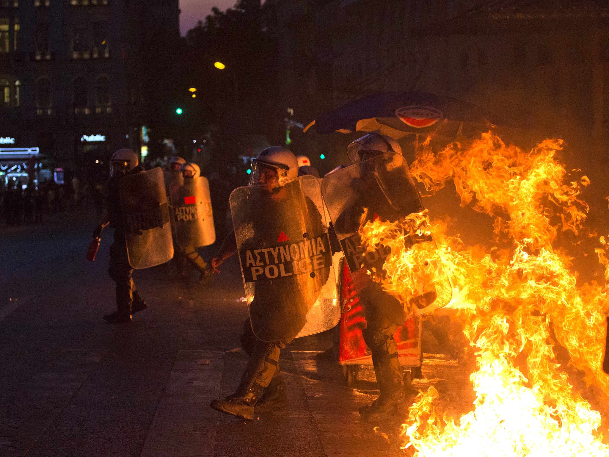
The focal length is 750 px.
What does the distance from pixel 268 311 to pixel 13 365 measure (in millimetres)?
2884

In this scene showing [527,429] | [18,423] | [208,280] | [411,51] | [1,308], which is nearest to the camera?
[527,429]

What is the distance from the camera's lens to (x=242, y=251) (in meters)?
5.06

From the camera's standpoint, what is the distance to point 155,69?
6500cm

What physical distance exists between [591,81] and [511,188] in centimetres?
991

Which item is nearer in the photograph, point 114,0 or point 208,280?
point 208,280

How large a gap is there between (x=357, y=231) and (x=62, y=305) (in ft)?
19.8

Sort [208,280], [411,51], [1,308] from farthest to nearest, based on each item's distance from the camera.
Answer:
[411,51], [208,280], [1,308]

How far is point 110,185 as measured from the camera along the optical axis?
8.47 m

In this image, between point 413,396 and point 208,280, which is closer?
point 413,396

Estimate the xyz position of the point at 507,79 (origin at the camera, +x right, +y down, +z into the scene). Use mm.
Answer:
(4641, -3415, 17266)

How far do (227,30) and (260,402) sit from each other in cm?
5798

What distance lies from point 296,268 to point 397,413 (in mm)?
1277

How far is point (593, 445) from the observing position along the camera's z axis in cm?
404

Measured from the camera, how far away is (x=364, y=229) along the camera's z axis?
5152 millimetres

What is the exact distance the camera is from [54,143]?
64.9m

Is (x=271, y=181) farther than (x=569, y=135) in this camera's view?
No

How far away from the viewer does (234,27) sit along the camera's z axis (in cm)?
6047

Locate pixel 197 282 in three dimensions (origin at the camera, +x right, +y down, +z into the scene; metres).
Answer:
(-1.71, 0.87, 12.05)

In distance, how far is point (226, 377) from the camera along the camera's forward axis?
252 inches

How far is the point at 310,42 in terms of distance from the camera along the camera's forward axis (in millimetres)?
48594

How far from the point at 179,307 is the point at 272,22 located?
54.1m

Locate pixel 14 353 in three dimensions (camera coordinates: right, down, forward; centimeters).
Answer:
(-274, 118, 712)
